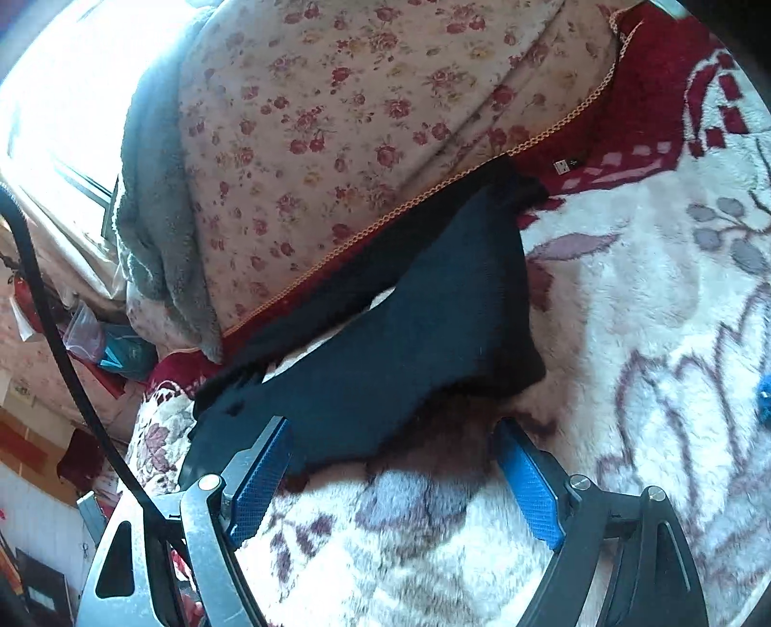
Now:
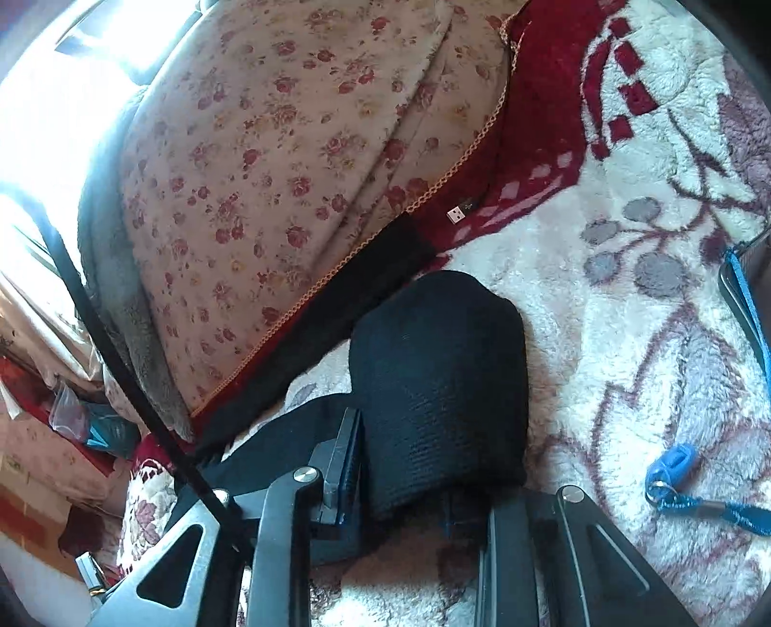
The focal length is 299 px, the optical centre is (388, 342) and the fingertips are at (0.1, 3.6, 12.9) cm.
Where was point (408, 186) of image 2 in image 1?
[510, 131]
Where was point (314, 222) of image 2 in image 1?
[410, 145]
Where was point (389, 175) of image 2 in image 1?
[495, 117]
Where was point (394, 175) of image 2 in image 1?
[499, 118]
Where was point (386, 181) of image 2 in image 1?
[491, 122]
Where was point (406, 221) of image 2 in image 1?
[509, 162]
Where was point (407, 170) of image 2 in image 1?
[512, 117]
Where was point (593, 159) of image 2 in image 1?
[689, 155]
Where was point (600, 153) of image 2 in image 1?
[696, 151]
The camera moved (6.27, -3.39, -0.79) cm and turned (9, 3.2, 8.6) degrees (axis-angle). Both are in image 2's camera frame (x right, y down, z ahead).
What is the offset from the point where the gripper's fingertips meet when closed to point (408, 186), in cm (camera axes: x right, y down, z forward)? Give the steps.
In image 1: (510, 131)
Lens distortion: too large to triangulate
Depth by eye ≈ 28.4 cm
Right of the camera ≈ 2.1 cm
Down from the camera ≈ -16.5 cm
From the fingertips = (right, down, depth) - fingertips = (2.1, -16.5, 28.4) - (0.1, 3.6, 12.9) = (2.0, -20.1, 15.5) cm
Between the fingers? no
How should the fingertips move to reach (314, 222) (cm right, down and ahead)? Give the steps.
In image 1: (410, 145)
Lens distortion: too large to triangulate
Depth by eye ≈ 31.6 cm
Right of the camera ≈ -8.4 cm
Down from the camera ≈ -13.8 cm
From the fingertips = (right, down, depth) - fingertips = (-8.4, -13.8, 31.6) - (0.1, 3.6, 12.9) = (-8.5, -17.4, 18.7) cm
Between the fingers? no
